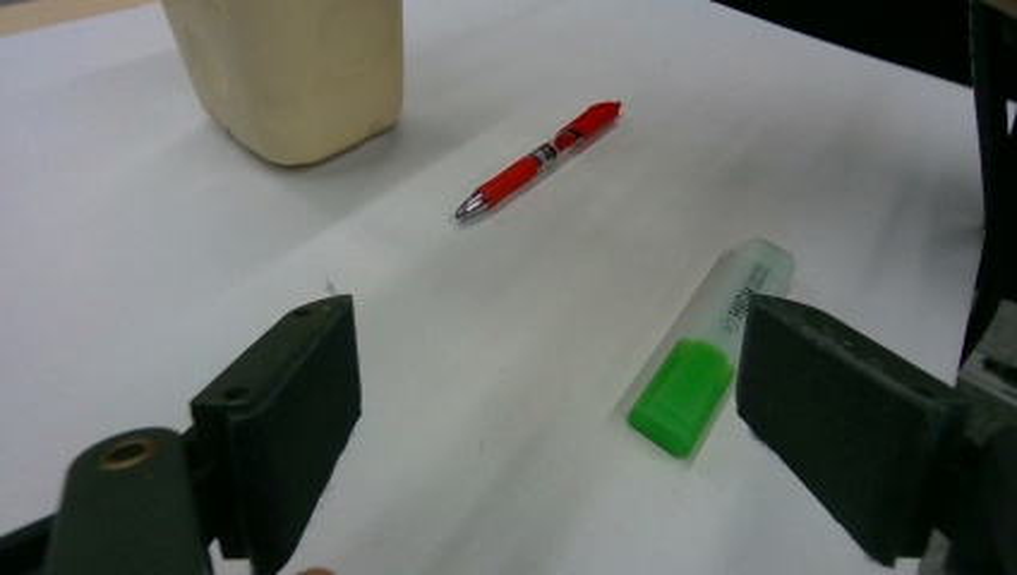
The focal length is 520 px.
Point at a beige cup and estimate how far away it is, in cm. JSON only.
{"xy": [293, 61], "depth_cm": 21.0}
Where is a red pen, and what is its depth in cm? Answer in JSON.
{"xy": [598, 116], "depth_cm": 30.4}
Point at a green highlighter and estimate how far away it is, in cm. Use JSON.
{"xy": [675, 408], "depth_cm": 17.6}
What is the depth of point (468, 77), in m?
0.339
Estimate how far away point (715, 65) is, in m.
0.398
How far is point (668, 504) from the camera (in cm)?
16.9
